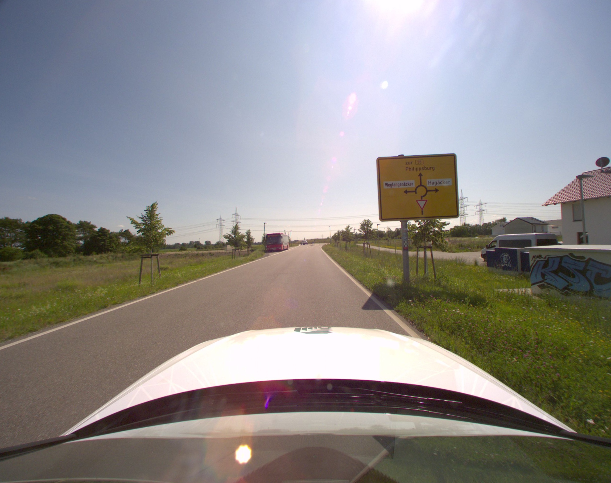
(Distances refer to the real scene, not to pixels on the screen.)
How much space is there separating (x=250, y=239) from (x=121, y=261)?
143 feet

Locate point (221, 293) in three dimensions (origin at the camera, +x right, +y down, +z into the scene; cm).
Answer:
(-265, 157, 689)

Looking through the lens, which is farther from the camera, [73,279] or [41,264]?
[41,264]

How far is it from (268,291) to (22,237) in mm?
110060

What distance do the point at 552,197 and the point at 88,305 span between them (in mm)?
33593

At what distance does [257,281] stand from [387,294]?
5034 mm

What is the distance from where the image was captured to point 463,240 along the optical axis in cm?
4277

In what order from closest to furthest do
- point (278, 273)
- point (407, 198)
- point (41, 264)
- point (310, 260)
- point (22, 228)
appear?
point (407, 198) < point (278, 273) < point (310, 260) < point (41, 264) < point (22, 228)

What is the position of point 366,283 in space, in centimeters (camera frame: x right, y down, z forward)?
(189, 142, 757)

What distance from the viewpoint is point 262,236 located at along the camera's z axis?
5173cm

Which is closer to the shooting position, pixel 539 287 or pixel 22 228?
pixel 539 287

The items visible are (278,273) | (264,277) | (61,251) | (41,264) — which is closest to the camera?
(264,277)

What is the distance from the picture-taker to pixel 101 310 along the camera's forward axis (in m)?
5.31

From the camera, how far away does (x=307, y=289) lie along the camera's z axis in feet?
23.7

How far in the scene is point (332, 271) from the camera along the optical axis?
1156cm

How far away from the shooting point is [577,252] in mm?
7493

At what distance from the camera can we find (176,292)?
23.7ft

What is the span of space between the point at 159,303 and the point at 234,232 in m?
18.2

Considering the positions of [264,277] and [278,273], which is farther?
[278,273]

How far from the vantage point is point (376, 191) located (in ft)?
28.8

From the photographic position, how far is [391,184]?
28.7ft

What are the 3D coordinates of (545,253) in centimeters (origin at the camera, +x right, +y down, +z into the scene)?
(876, 49, 852)

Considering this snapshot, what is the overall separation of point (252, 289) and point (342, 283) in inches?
124
